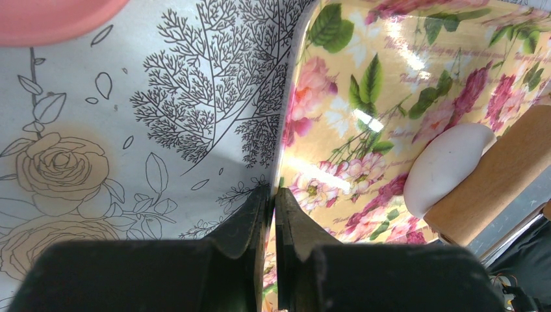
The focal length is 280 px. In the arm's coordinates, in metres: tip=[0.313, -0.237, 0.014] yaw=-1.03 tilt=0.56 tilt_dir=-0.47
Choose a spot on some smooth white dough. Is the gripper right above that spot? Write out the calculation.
Smooth white dough: pixel (446, 162)
Going straight down, the gripper lands at: (270, 191)
Offset right in the picture: about 0.127 m
Offset up in the picture: about -0.010 m (measured parallel to the ground, though from here the point appears above the landing spot)
Picture right, in the arm's axes = (cos(yaw), sin(yaw)) = (cos(-1.03), sin(-1.03)) = (0.515, -0.857)
Picture up, in the arm's axes = (-sin(yaw), cos(yaw)) = (0.857, 0.515)
Move = offset right * picture right + offset up * picture up = 0.127 * (0.515, -0.857) + (-0.010) * (0.857, 0.515) = (0.057, -0.114) m
New position = tip + move = (0.313, -0.237) + (0.057, -0.114) = (0.370, -0.351) m
Distance to move = sqrt(0.057^2 + (-0.114)^2) = 0.127 m
Lined up (within 0.02 m)? 0.127 >= 0.02, so no
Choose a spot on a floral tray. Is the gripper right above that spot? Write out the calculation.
Floral tray: pixel (412, 67)
Going straight down, the gripper lands at: (270, 191)
Offset right in the picture: about 0.083 m
Offset up in the picture: about 0.057 m
Picture right, in the arm's axes = (cos(yaw), sin(yaw)) = (cos(-1.03), sin(-1.03)) = (0.515, -0.857)
Picture up, in the arm's axes = (-sin(yaw), cos(yaw)) = (0.857, 0.515)
Move = offset right * picture right + offset up * picture up = 0.083 * (0.515, -0.857) + 0.057 * (0.857, 0.515) = (0.092, -0.042) m
New position = tip + move = (0.313, -0.237) + (0.092, -0.042) = (0.405, -0.279) m
Distance to move = sqrt(0.092^2 + (-0.042)^2) = 0.101 m
Lined up (within 0.02 m)? 0.101 >= 0.02, so no
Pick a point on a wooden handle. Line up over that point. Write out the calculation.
Wooden handle: pixel (515, 160)
Going straight down, the gripper lands at: (270, 191)
Offset right in the picture: about 0.156 m
Offset up in the picture: about -0.001 m
Picture right, in the arm's axes = (cos(yaw), sin(yaw)) = (cos(-1.03), sin(-1.03)) = (0.515, -0.857)
Picture up, in the arm's axes = (-sin(yaw), cos(yaw)) = (0.857, 0.515)
Move = offset right * picture right + offset up * picture up = 0.156 * (0.515, -0.857) + (-0.001) * (0.857, 0.515) = (0.079, -0.134) m
New position = tip + move = (0.313, -0.237) + (0.079, -0.134) = (0.392, -0.371) m
Distance to move = sqrt(0.079^2 + (-0.134)^2) = 0.156 m
Lined up to begin with (within 0.02 m)? 0.156 >= 0.02, so no
